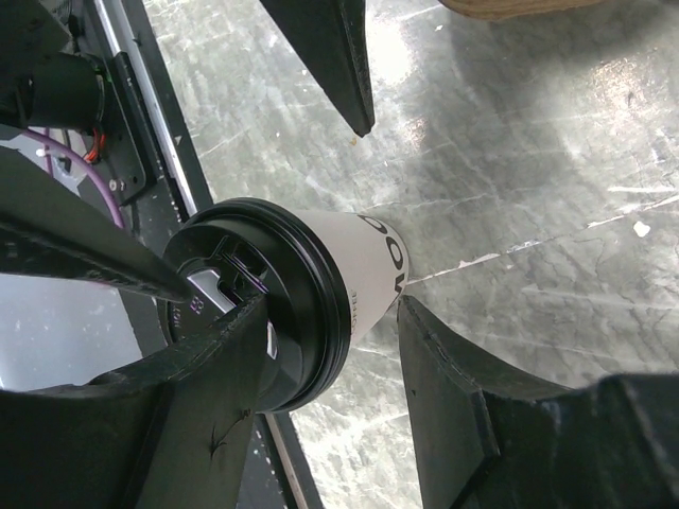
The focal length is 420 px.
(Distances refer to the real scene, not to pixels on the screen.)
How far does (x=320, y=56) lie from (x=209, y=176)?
0.710 feet

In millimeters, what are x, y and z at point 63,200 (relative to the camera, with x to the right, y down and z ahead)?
(-79, -14, 115)

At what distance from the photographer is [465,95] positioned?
0.22 m

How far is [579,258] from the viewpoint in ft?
0.67

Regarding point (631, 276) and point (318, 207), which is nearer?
point (631, 276)

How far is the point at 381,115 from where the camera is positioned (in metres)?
0.25

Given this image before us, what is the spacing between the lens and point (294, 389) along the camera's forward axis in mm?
155

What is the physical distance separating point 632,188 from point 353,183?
14.7 cm

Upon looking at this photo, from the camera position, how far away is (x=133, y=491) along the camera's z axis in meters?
0.06

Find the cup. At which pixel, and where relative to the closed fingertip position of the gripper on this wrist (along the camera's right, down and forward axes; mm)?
(365, 266), offset (14, -12, 39)

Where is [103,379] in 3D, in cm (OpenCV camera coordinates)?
(-4.5, 2.3, 7.6)

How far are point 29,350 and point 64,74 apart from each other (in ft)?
1.28

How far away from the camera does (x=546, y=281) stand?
215mm

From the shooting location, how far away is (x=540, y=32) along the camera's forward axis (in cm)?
19.9

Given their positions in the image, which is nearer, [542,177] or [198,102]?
[542,177]

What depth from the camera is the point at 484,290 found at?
0.760 ft

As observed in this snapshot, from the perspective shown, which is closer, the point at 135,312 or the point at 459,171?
the point at 459,171

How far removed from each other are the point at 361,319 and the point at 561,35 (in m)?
0.16
